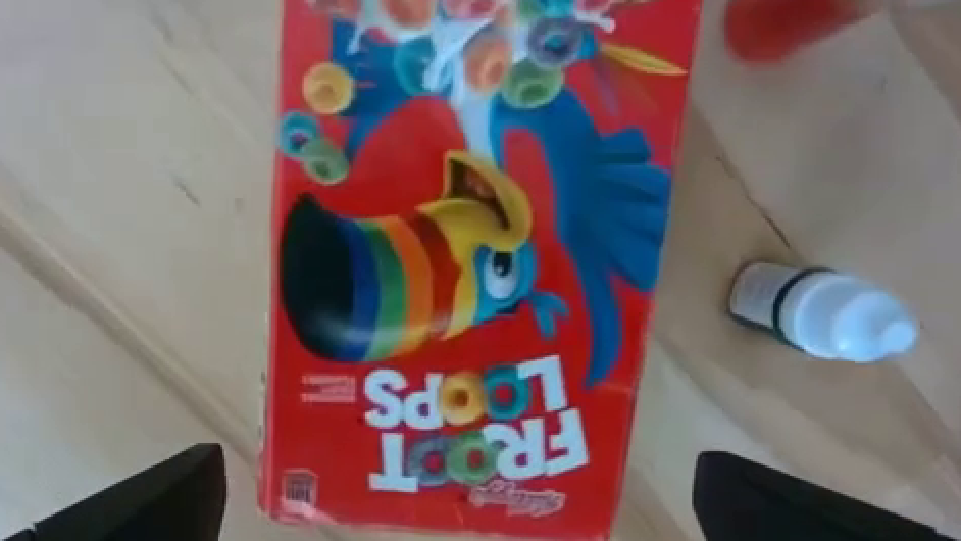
<question>Looking at the white-capped bottle at (823, 311), how wide is it? Tell me briefly.</question>
<answer>1.8 cm or so.</answer>
<question>What distance separates the white-capped bottle at (823, 311) from the red cereal box at (472, 252)? Tell me briefly.</question>
<answer>Estimated: 7.2 cm.</answer>
